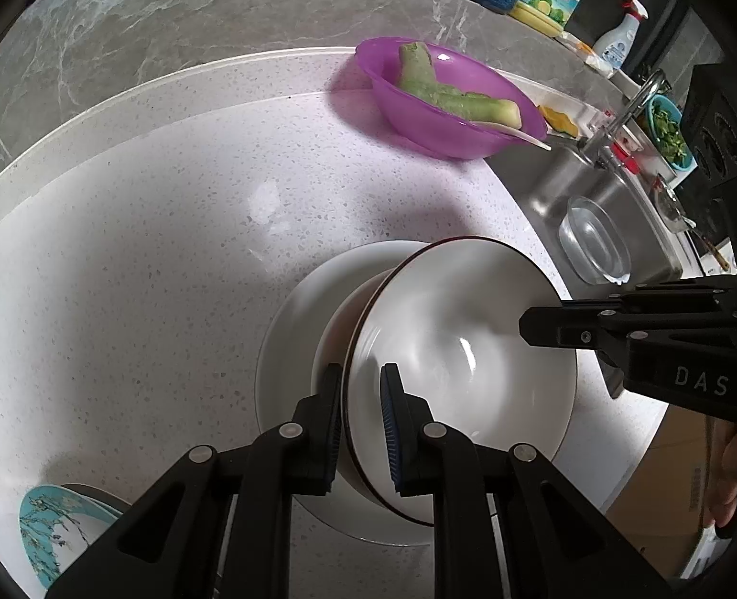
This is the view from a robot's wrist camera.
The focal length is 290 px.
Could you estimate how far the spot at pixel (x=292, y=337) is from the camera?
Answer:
0.129 m
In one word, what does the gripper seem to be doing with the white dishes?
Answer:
Stacking
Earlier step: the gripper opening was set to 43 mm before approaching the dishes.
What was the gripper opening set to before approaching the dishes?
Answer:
The gripper opening was set to 43 mm.
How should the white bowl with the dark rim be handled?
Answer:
Grip the rim gently but securely
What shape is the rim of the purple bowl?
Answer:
Round
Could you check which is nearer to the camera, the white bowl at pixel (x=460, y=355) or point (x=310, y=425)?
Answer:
point (x=310, y=425)
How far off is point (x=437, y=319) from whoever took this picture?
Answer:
0.142 m
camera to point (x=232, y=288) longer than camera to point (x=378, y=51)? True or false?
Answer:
false
